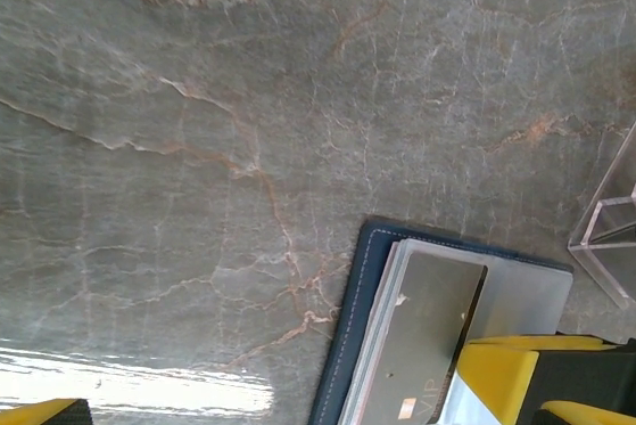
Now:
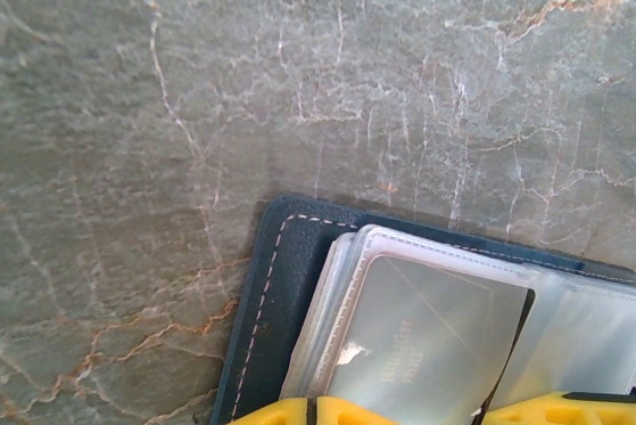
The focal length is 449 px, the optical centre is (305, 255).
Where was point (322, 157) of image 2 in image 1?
[412, 198]
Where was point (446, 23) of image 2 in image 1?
[462, 146]
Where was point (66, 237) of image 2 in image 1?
[325, 218]
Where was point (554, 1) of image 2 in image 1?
[506, 138]
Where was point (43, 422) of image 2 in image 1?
[299, 297]
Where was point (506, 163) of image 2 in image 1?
[487, 209]
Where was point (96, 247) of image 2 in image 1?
[333, 224]
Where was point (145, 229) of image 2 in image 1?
[349, 219]
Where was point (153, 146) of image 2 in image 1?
[358, 187]
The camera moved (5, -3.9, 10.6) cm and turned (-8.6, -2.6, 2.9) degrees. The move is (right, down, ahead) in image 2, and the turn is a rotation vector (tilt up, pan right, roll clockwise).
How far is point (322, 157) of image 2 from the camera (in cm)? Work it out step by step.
Same point in image 1: (412, 198)
Lens distortion: small
Corrected for the turn = (412, 198) rotated by (8.6, 2.6, -2.9) degrees = (433, 120)
Shift in x = 433 - 322 = 111 px
Pixels from centre = 433 - 305 = 128 px
Depth = (focal length * move right - pixels from centre * move ahead) / shift = (449 * 5 - 128 * 10.6) / 111 = (2245 - 1356.8) / 111 = 888.2 / 111 = 8.0 cm
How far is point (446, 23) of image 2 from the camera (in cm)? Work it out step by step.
Same point in image 1: (462, 146)
Lens distortion: small
Corrected for the turn = (462, 146) rotated by (8.6, 2.6, -2.9) degrees = (486, 60)
Shift in x = 486 - 446 = 40 px
Pixels from centre = 486 - 305 = 181 px
Depth = (focal length * move right - pixels from centre * move ahead) / shift = (449 * 5 - 181 * 10.6) / 40 = (2245 - 1918.6) / 40 = 326.4 / 40 = 8.2 cm
